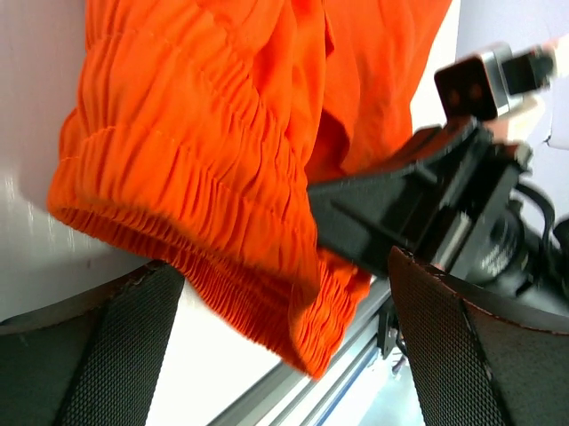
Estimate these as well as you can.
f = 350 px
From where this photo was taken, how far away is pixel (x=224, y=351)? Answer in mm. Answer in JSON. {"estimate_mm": 186}
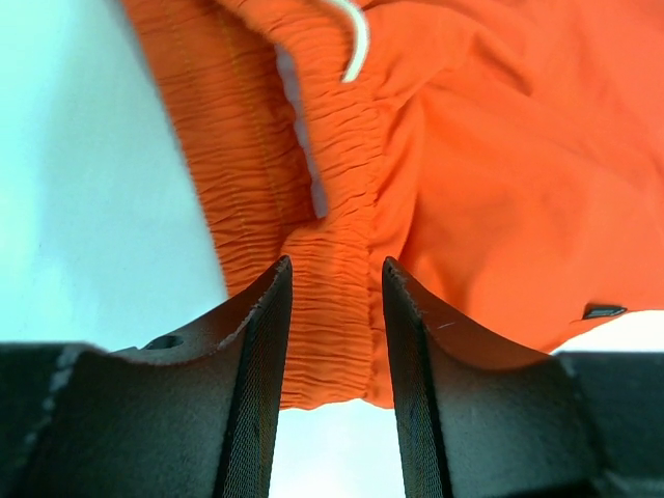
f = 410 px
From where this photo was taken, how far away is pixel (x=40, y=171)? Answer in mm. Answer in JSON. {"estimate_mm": 158}
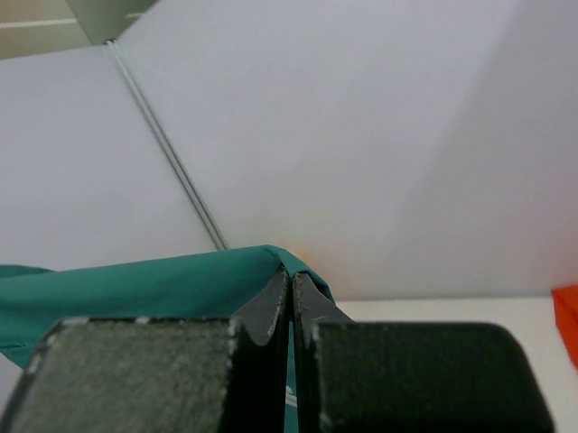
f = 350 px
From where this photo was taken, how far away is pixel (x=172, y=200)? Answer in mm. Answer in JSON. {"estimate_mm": 1021}
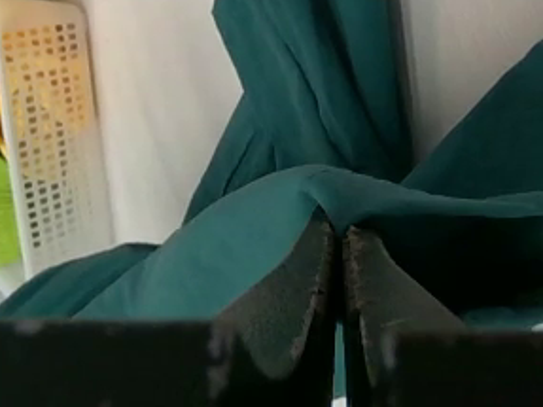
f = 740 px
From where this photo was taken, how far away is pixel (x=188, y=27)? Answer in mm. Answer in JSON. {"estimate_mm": 601}
